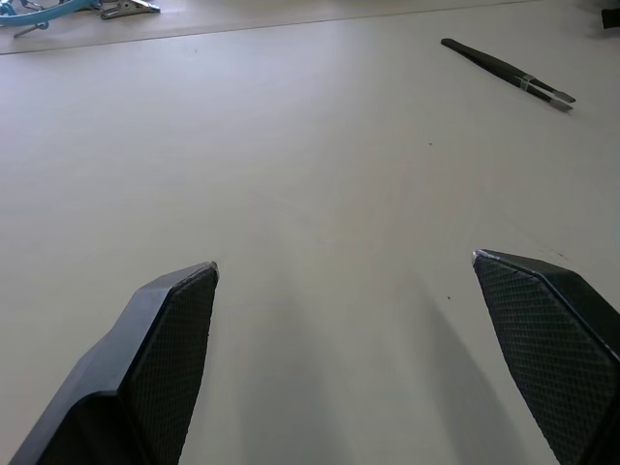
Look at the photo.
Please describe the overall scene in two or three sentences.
A smooth, light-coloured surface fills most of the view, and two dark, textured gripper fingers extend into the frame from the lower corners. A pair of dark tweezers with metallic tips rests on the surface at the upper right. At the upper left edge, a light blue curved item and a metallic clip-like object are partly visible.
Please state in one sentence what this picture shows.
The picture shows a pale, mostly bare work surface viewed between two dark gripper fingers, with a pair of black tweezers lying towards the upper right.
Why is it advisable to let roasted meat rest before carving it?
Resting allows the meat to retain more of its juices when it is carved.
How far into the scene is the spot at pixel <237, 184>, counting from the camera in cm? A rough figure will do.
The spot at pixel <237, 184> sits about 17 cm away.
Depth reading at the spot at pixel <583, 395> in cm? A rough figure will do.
Estimated at 6 cm.
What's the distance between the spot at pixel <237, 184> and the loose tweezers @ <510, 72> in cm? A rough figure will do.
Estimated: 18 cm.
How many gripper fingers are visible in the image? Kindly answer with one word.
Two
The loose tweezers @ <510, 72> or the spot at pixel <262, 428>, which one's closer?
The spot at pixel <262, 428>, by the look of it.
